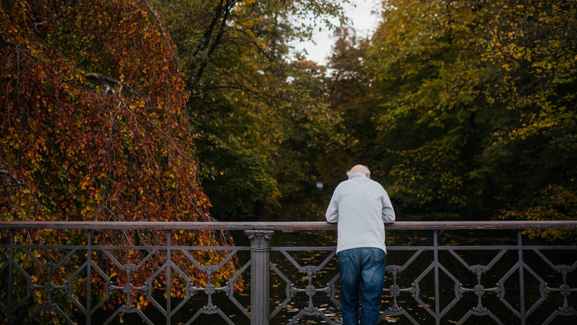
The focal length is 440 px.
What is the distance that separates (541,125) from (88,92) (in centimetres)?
1014

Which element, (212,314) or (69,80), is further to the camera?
(212,314)

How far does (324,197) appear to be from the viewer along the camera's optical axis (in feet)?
148

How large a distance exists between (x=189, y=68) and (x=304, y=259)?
6.48 m

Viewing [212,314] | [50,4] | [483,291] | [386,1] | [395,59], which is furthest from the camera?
[386,1]

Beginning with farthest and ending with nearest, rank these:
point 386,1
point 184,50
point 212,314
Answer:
point 386,1
point 184,50
point 212,314

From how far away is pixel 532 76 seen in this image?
39.7 ft

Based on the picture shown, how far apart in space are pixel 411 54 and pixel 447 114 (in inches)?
118

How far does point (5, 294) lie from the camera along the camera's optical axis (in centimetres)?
432

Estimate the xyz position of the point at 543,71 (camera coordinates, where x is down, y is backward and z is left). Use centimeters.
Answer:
(-233, -1124, -652)

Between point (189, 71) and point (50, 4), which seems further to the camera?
point (189, 71)

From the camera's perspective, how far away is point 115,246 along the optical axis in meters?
3.91

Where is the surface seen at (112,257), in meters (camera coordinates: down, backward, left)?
(0.82, -3.80, 1.52)

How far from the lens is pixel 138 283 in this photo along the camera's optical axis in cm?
513

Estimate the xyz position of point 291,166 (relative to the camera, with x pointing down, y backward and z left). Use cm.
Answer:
(28, -3028, -22)

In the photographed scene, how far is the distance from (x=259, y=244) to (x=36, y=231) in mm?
2281

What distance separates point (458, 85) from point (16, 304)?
13.9 m

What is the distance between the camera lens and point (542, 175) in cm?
1240

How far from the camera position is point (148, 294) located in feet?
12.6

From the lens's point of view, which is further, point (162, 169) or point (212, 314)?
point (212, 314)

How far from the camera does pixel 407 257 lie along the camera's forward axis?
44.2 feet

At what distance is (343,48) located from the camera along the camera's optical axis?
104 ft

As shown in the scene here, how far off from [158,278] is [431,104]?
47.4 ft
